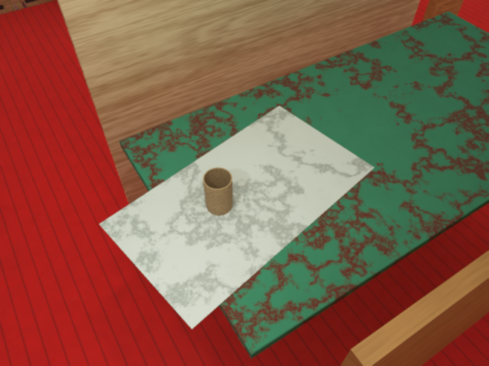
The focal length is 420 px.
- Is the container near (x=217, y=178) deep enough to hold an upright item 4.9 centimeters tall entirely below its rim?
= Yes
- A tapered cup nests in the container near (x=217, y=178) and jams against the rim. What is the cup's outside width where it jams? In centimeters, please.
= 6.3
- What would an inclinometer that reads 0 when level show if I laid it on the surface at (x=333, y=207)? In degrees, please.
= 1
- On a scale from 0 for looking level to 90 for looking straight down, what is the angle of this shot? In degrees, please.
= 51
